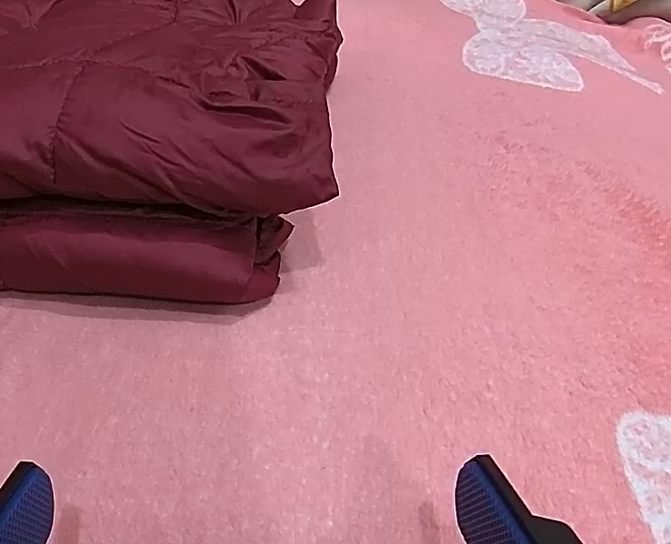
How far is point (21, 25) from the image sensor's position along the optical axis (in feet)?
0.888

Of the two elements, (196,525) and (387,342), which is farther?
(387,342)

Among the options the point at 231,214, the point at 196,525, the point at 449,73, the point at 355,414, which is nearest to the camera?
the point at 196,525

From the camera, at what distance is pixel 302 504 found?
0.137 meters

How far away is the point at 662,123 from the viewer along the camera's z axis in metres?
0.383

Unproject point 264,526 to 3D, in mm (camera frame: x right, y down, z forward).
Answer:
(-17, 64, 132)

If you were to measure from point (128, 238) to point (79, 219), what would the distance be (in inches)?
0.76

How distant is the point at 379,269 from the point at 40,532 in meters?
0.153

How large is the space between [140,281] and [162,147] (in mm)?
46

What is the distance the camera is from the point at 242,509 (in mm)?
135

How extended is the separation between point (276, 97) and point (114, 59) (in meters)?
0.061

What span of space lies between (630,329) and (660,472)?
0.213ft

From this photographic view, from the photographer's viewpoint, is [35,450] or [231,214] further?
[231,214]

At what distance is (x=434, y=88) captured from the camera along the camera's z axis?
14.73 inches

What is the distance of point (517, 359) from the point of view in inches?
7.23

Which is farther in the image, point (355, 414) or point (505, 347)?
point (505, 347)

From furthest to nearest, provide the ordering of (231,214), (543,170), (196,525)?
1. (543,170)
2. (231,214)
3. (196,525)

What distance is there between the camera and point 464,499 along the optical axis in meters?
0.111

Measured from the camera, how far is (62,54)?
0.182m

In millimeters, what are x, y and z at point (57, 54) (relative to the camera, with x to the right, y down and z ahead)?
(-101, -85, 183)

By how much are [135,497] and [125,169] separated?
9.8 cm

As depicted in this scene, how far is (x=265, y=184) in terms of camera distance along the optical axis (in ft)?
0.573

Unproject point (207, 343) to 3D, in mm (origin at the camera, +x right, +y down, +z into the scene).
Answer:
(-41, 23, 178)
